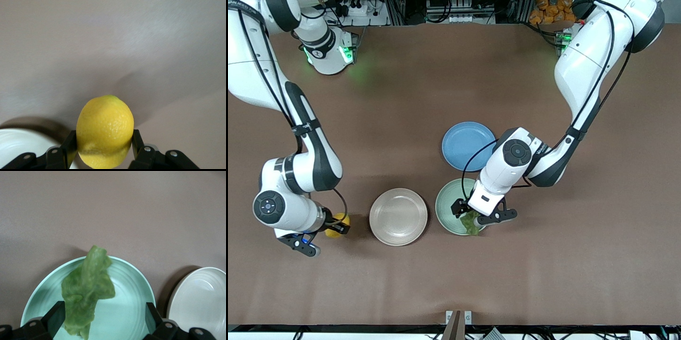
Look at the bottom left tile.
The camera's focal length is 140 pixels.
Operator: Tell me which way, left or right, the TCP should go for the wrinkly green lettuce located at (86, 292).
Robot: left
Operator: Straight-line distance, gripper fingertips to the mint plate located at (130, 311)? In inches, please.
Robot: ~3.4 inches
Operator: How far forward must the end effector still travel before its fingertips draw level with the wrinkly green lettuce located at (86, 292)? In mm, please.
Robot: ~10 millimeters
